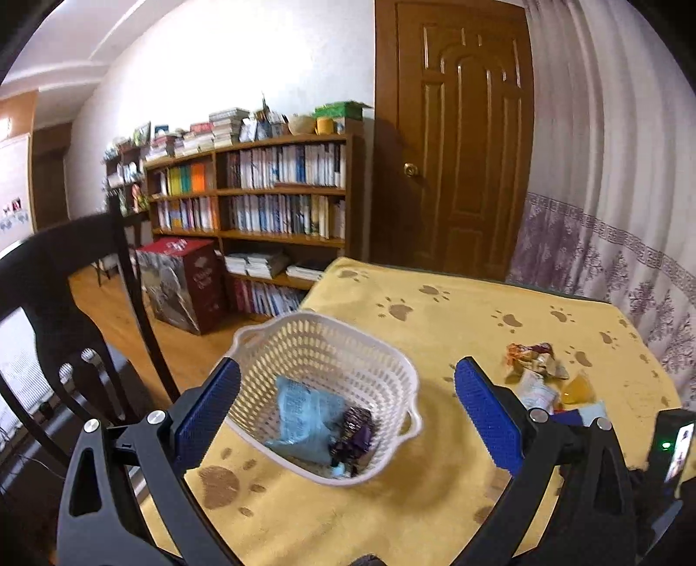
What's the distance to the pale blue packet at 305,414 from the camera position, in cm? 21.9 centimetres
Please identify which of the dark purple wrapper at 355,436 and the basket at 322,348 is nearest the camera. The dark purple wrapper
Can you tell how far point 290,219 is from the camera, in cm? 139.8 centimetres
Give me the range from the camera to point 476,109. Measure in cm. 101.5 centimetres
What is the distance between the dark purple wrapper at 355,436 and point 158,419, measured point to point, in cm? 17.7 centimetres
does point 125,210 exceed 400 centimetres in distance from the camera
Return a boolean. False
